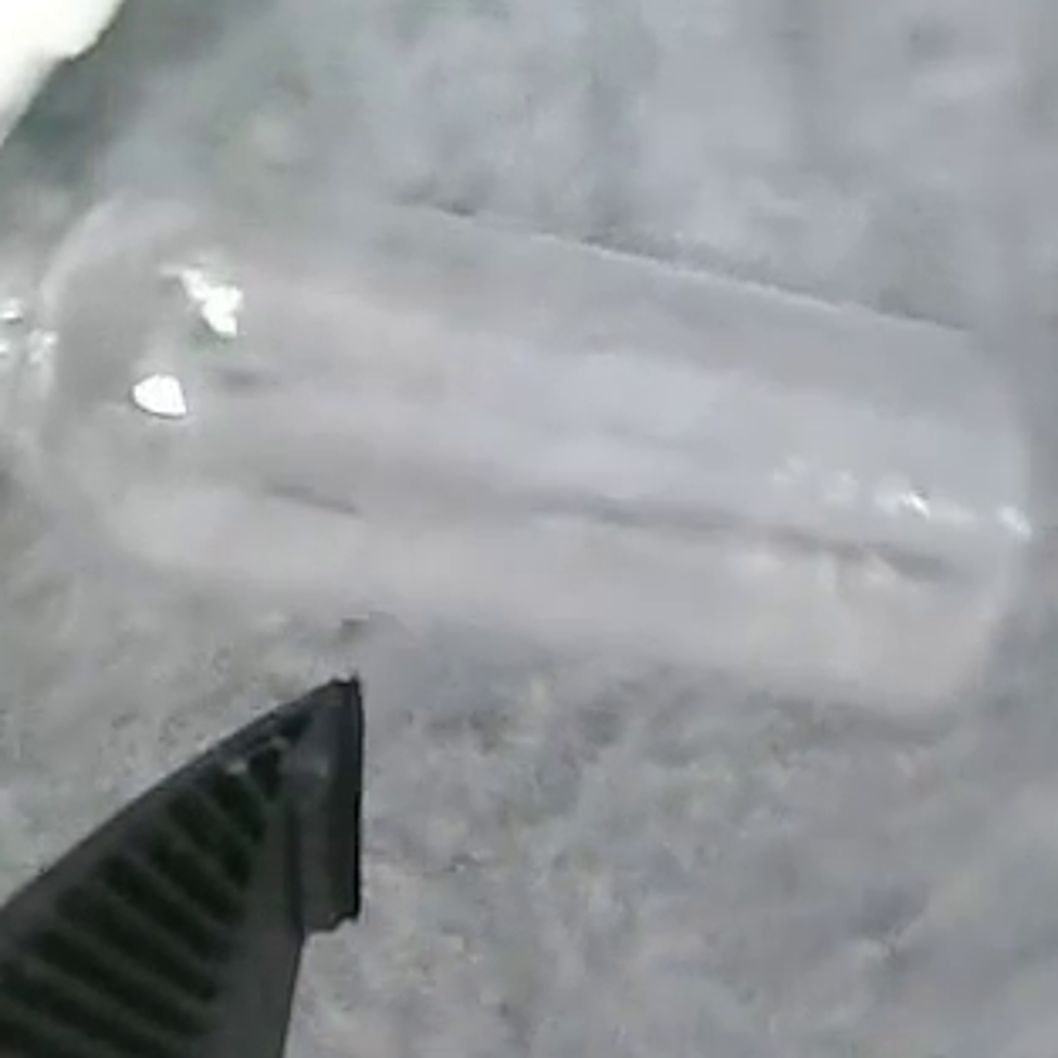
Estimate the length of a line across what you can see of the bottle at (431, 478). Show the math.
Physical size ≈ 5.1 cm
Endpoints: (406, 618), (478, 225)
Size in pixels = √((478 − 406)² + (618 − 225)²) = 400 px
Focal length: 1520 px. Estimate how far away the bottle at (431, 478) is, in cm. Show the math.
Distance from the camera = focal length × physical size / size in pixels = 1520 × 5.1 / 400 = 19.4 cm
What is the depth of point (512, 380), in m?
0.183
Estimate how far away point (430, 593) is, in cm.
19.2
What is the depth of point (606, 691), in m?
0.201
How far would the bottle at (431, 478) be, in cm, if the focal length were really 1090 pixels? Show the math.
Distance from the camera = focal length × physical size / size in pixels = 1090 × 5.1 / 400 = 13.9 cm
